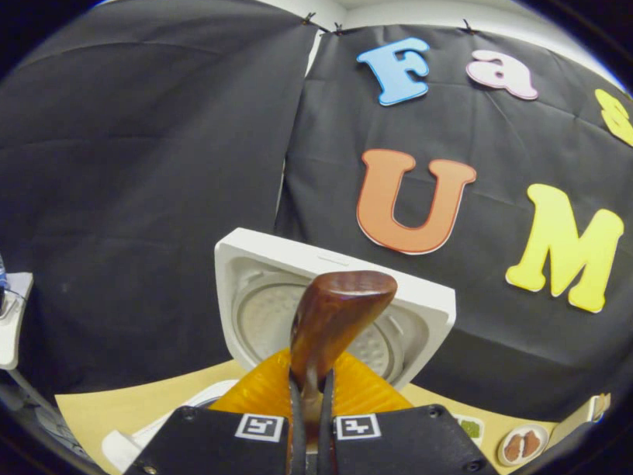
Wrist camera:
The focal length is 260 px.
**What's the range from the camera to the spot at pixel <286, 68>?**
67cm

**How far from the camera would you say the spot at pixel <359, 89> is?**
72cm

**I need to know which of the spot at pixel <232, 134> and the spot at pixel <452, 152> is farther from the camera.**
the spot at pixel <232, 134>

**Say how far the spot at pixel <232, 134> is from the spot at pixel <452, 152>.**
67cm

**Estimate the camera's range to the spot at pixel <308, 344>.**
9cm

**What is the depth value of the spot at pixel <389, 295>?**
8cm

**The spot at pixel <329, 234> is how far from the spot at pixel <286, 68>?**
67cm

